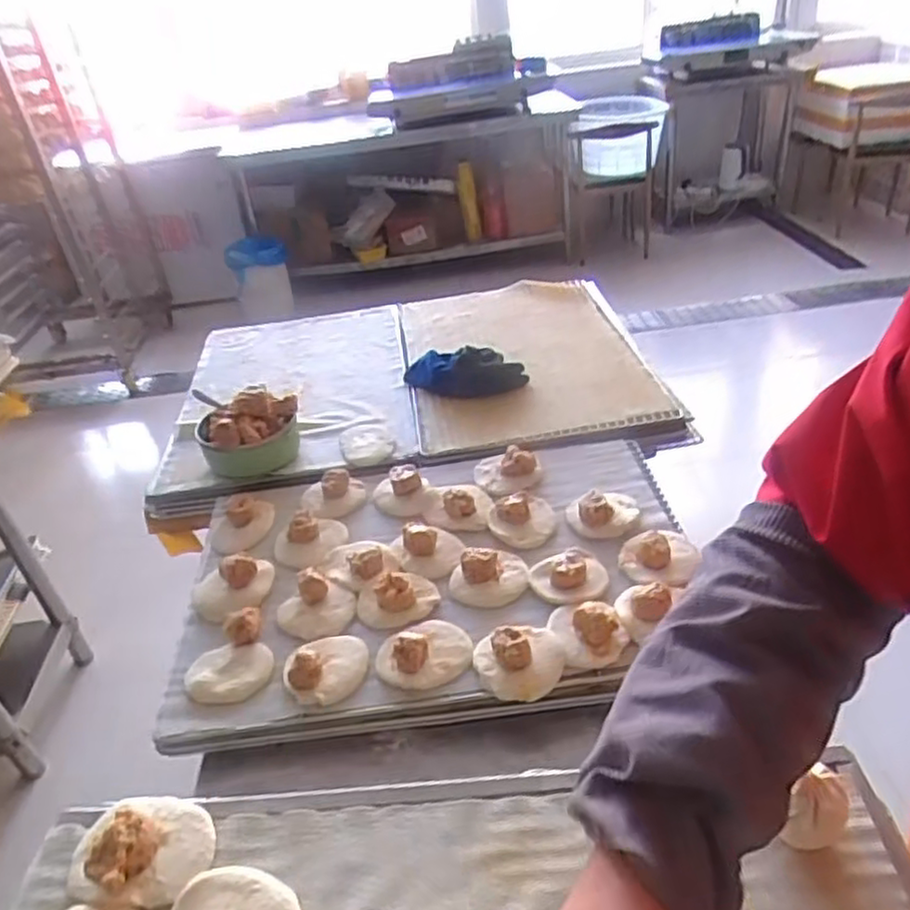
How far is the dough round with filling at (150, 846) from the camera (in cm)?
49.8
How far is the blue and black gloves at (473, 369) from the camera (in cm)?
118.8
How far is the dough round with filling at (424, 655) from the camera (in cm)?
72.5
